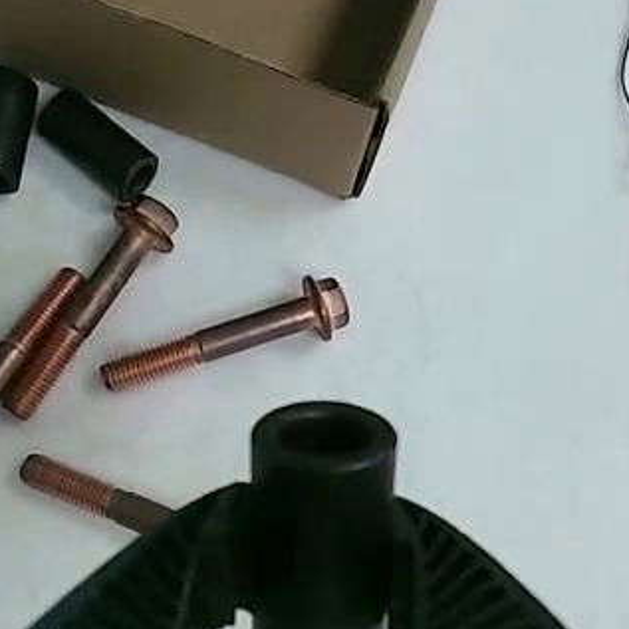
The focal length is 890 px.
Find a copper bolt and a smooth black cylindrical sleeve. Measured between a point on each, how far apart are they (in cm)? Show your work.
Copper bolt: at (145, 223), depth ≈ 26.2 cm
Smooth black cylindrical sleeve: at (0, 124), depth ≈ 26.6 cm
Gap in the image plane ≈ 5.3 cm
Depth gap = 26.6 − 26.2 = 0.4 cm
Total distance = √(gap in the image plane² + depth gap²) = √(5.3² + 0.4²) = 5.3 cm
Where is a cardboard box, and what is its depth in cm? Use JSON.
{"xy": [260, 34], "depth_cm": 30.0}
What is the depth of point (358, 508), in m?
0.127
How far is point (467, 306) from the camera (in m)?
0.287
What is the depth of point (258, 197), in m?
0.286
